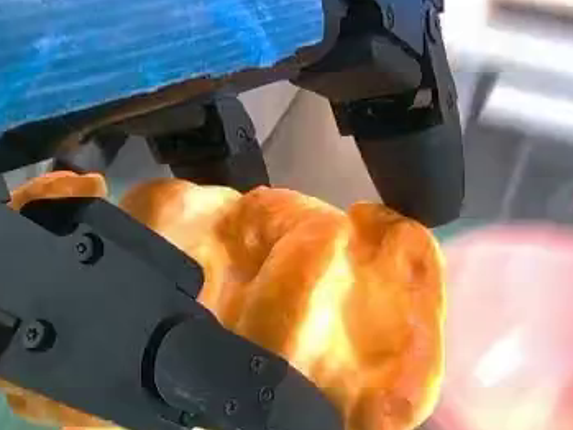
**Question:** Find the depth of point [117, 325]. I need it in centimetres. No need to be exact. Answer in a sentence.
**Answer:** Along the camera's viewing axis, point [117, 325] is 9 centimetres out.

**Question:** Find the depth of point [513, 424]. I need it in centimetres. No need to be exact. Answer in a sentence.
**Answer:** Along the camera's viewing axis, point [513, 424] is 34 centimetres out.

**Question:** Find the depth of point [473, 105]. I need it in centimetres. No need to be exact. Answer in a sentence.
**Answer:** Along the camera's viewing axis, point [473, 105] is 112 centimetres out.

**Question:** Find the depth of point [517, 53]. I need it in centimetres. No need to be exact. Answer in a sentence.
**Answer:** Along the camera's viewing axis, point [517, 53] is 102 centimetres out.

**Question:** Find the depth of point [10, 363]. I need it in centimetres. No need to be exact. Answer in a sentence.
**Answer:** Along the camera's viewing axis, point [10, 363] is 8 centimetres out.

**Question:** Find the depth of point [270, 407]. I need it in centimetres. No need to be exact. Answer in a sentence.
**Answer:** Along the camera's viewing axis, point [270, 407] is 10 centimetres out.

